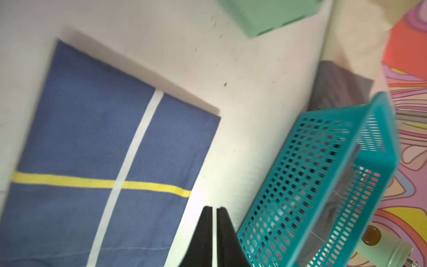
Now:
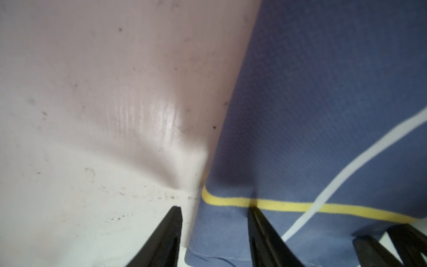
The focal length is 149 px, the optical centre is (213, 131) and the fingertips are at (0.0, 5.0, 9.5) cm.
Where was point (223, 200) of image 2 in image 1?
[32, 177]
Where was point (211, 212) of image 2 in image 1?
[19, 193]
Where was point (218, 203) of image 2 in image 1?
[27, 181]
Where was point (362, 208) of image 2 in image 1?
[153, 184]
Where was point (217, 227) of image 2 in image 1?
[26, 212]
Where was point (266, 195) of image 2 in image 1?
[72, 172]
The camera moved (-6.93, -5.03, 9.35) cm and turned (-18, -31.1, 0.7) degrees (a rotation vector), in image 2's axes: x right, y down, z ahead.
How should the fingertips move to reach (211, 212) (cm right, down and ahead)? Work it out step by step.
Match in image 1: (19, 193)
Lens distortion: small
Corrected for the turn = (19, 193) rotated by (18, 31.1, -0.7) degrees = (160, 132)
Shift in y = 132 - 212 = -80 px
Pixels from centre = 132 - 131 = 1 px
Depth = (focal length * move down - pixels from centre * move ahead) / shift = (149 * (-5.03) - 1 * 9.35) / (-80) = (-749.47 - 9.35) / (-80) = -758.82 / (-80) = 9.5 cm
Right of the camera: about -0.1 cm
Down from the camera: about 4.8 cm
Offset = (right, down, depth) - fingertips = (-0.1, 4.8, 9.5) - (0.0, 5.0, 9.5) = (-0.1, -0.2, 0.0) cm
Between the fingers? yes
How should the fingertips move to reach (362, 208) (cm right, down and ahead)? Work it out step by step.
Match in image 1: (153, 184)
Lens distortion: small
Corrected for the turn = (153, 184) rotated by (18, 31.1, -0.7) degrees = (239, 133)
Shift in x = 239 - 362 = -123 px
Pixels from centre = 239 - 213 = 26 px
Depth = (focal length * move right - pixels from centre * move ahead) / shift = (149 * (-6.93) - 26 * 9.35) / (-123) = (-1032.57 - 243.1) / (-123) = -1275.67 / (-123) = 10.4 cm
Right of the camera: about 10.4 cm
Down from the camera: about 5.0 cm
Offset = (right, down, depth) - fingertips = (10.4, 5.0, 10.4) - (0.0, 5.0, 9.5) = (10.4, 0.0, 0.9) cm
Between the fingers? no
